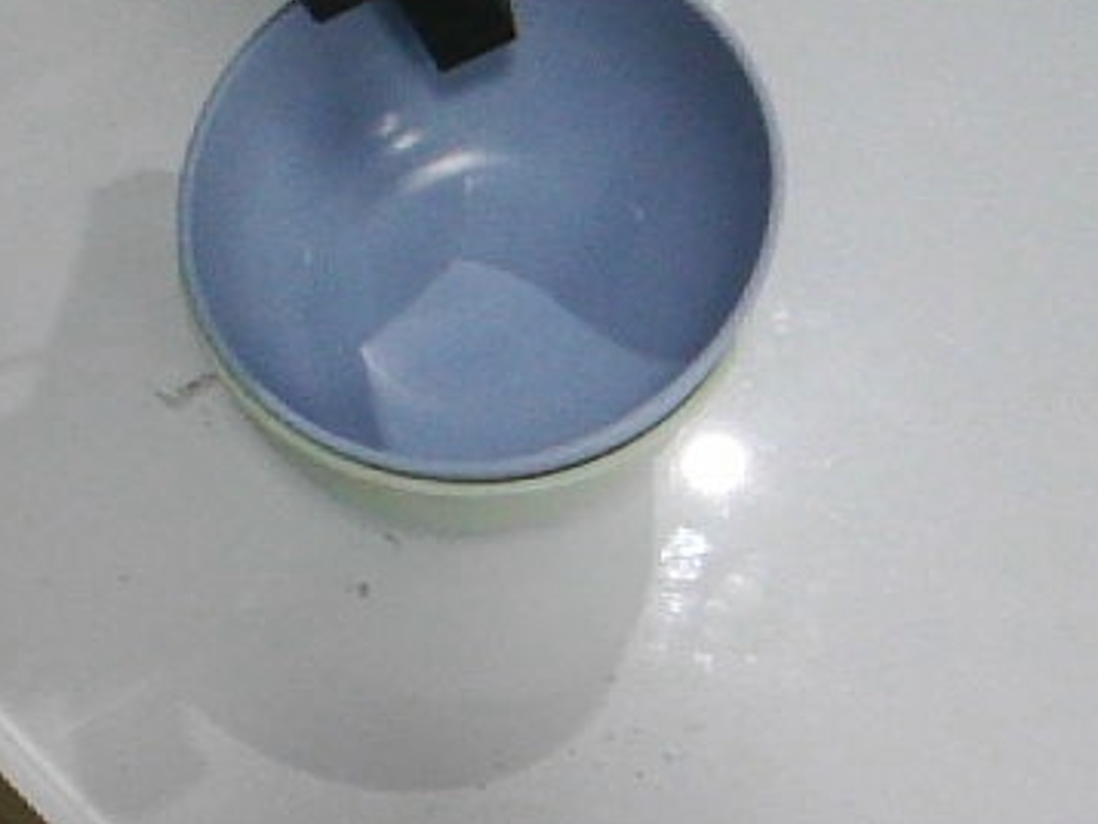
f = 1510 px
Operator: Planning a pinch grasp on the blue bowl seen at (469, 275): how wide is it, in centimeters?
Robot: About 13.5cm.
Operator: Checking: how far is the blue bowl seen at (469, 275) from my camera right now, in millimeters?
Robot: About 397mm.
